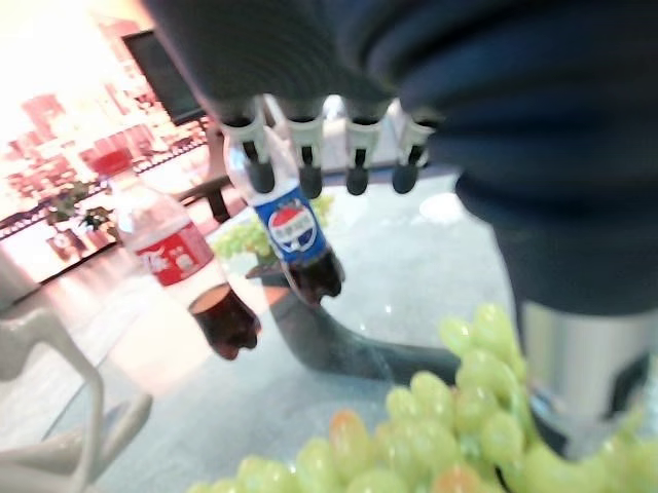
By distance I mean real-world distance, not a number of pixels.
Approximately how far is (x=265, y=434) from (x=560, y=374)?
226mm

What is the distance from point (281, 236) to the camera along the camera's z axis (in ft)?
1.046

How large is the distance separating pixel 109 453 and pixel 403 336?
0.853 feet

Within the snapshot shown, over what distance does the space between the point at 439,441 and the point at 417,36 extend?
0.153 m

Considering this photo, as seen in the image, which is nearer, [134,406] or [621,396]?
[621,396]

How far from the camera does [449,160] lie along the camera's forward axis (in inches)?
2.38

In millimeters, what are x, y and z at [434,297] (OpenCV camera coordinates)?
(91, 29, 299)

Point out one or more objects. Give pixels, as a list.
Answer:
- grapes (412, 442)

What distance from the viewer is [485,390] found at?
0.166m

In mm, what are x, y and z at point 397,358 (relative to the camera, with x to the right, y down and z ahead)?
(48, 74, 255)

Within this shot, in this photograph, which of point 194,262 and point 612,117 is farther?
point 194,262

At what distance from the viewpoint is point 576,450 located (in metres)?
0.076

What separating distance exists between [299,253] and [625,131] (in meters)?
0.296

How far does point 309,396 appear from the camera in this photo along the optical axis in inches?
10.04

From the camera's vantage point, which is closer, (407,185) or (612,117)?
(612,117)

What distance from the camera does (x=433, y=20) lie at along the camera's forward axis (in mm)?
45

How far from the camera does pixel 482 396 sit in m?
0.162

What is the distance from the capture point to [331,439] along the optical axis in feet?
0.542
